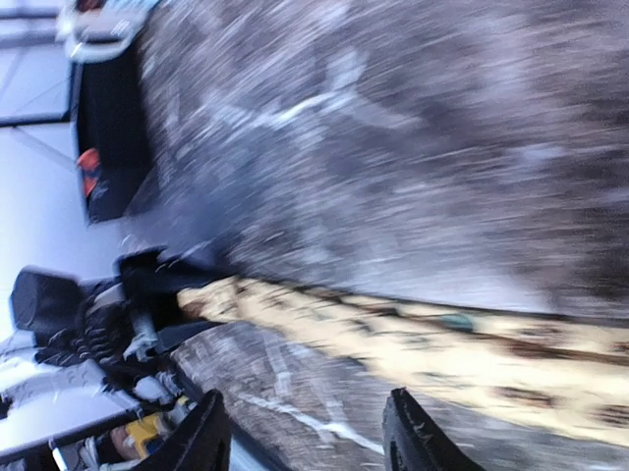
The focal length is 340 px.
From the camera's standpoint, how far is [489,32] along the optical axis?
97 mm

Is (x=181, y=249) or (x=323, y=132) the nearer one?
(x=323, y=132)

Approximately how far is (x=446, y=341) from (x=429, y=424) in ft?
0.23

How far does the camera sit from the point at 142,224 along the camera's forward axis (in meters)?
0.50

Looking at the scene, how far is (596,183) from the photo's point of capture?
8.3 centimetres

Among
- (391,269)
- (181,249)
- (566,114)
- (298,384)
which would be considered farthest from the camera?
(181,249)

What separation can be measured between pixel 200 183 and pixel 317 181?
0.15 meters

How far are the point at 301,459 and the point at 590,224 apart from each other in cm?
30.7

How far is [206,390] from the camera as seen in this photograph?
1.441ft

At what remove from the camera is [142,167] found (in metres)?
0.39

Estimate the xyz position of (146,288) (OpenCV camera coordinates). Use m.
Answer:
(-0.137, 0.046, 0.267)

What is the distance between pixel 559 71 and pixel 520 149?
0.03m

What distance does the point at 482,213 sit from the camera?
118 millimetres

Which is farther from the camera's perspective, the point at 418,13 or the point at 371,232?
the point at 371,232

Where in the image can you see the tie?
(413, 334)

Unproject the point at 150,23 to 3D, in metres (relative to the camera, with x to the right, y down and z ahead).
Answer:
(-0.197, -0.272, 0.339)

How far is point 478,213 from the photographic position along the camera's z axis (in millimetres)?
120

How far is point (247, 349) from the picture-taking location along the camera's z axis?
298 mm
